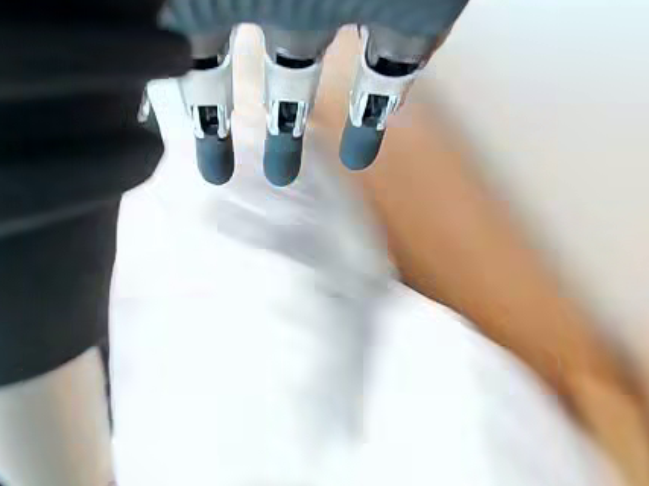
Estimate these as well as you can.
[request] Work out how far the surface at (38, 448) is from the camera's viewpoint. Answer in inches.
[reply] 2.4 inches
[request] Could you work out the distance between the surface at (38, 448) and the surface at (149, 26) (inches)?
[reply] 2.4 inches
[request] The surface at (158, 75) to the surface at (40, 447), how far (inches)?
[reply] 2.2 inches
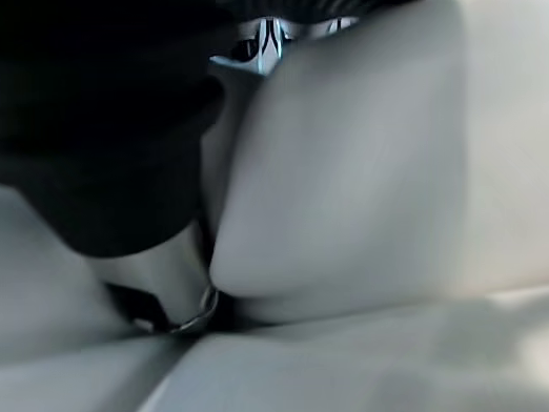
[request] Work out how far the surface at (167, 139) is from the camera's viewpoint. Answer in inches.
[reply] 2.4 inches
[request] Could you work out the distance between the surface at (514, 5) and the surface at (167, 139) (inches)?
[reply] 3.6 inches
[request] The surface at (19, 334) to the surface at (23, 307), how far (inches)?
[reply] 0.3 inches
